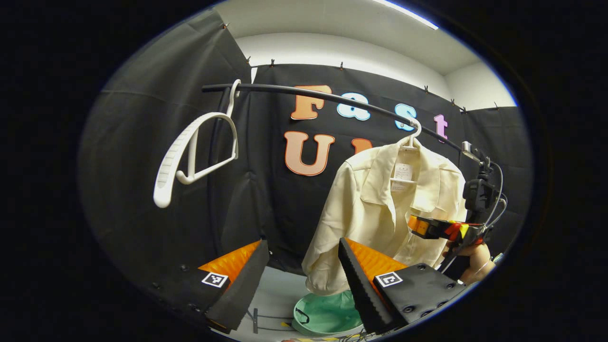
What distance is the black rail at x=333, y=97 from the camera at? Tell me briefly.
Close to 266 millimeters.
What distance is the cream shirt at x=375, y=213 from the camera at? Tell me briefly.
Close to 352 millimeters.
What distance is pixel x=302, y=156 from the camera at? Tell me briefly.
Close to 946 millimeters.
What distance is pixel x=371, y=165 from the camera at? Tell me briefly.
Close to 367 millimeters.
What distance is pixel x=294, y=255 from the camera at? Tell me briefly.
Close to 1114 millimeters.
What distance is pixel x=402, y=250 from the camera at? Tell me briefly.
Close to 295 millimeters.
